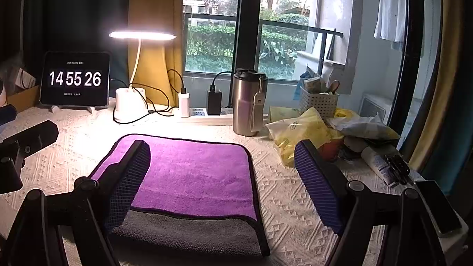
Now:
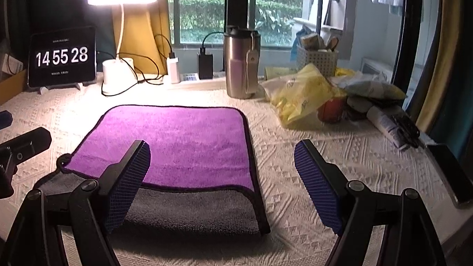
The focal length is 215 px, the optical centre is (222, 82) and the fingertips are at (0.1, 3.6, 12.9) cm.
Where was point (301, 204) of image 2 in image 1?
[297, 233]
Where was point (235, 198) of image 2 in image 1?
[241, 226]
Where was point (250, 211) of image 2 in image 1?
[254, 237]
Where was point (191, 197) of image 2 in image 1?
[202, 224]
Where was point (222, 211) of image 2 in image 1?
[230, 237]
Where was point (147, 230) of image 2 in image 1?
[165, 250]
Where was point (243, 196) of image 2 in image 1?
[247, 224]
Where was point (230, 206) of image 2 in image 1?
[236, 232]
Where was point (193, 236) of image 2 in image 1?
[205, 257]
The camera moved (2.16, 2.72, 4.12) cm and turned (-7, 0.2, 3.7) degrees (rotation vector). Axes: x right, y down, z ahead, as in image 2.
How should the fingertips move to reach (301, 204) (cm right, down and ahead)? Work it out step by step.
Match in image 1: (297, 233)
Lens distortion: too large to triangulate
Estimated depth ≈ 22.2 cm
Right of the camera ≈ 9.8 cm
Down from the camera ≈ 15.0 cm
Offset = (right, down, depth) - fingertips = (9.8, 15.0, 22.2) - (0.1, 3.6, 12.9) = (9.7, 11.4, 9.3) cm
Would closing now pinch that exact spot? no
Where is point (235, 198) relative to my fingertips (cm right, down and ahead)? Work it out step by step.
Match in image 1: (241, 226)
Lens distortion: too large to triangulate
Estimated depth ≈ 22.8 cm
Right of the camera ≈ 1.6 cm
Down from the camera ≈ 13.7 cm
Offset = (right, down, depth) - fingertips = (1.6, 13.7, 22.8) - (0.1, 3.6, 12.9) = (1.5, 10.1, 9.9) cm
Would closing now pinch that exact spot? no
